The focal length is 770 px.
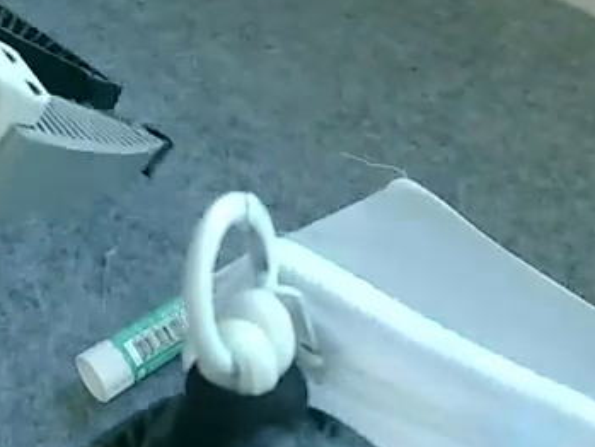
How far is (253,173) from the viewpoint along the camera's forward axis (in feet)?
1.286

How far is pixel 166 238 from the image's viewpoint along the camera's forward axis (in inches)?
13.75

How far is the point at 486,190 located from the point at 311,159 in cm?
9.1

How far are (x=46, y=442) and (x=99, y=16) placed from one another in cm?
31.9

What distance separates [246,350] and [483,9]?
0.496 m

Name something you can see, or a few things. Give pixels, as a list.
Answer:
- white ring (227, 275)
- pouch (514, 377)

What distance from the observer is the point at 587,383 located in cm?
30.6

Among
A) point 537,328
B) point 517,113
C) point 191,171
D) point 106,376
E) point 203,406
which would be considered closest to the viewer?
point 203,406

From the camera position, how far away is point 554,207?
1.281ft

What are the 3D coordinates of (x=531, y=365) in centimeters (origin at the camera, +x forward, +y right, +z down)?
(31.2, 9.5, 5.8)

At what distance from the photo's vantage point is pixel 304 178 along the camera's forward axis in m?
0.392

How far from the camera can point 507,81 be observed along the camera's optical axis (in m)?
0.482

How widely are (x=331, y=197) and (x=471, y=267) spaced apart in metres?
0.077

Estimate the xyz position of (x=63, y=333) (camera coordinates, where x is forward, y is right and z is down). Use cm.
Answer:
(30.2, -9.3, 4.4)

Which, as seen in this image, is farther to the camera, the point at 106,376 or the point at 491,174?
the point at 491,174

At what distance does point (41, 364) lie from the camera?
29.0 centimetres

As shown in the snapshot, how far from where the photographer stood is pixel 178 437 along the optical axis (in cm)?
11.4
